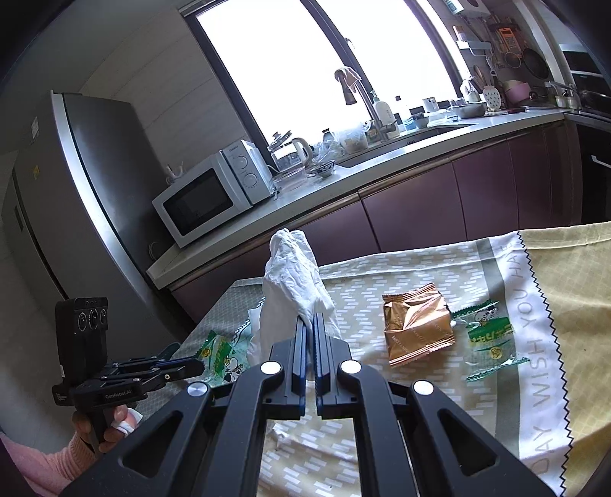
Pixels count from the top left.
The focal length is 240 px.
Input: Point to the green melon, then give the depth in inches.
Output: Not in the image
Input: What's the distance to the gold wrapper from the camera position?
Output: Roughly 8.0 inches
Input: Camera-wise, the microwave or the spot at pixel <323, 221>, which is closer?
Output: The spot at pixel <323, 221>
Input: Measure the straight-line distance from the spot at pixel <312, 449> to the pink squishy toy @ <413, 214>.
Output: Pink squishy toy not visible
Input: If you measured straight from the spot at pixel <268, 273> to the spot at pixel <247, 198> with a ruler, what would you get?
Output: Roughly 29.4 inches
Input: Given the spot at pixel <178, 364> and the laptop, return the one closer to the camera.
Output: Laptop not found
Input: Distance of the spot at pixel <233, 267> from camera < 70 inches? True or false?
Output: True
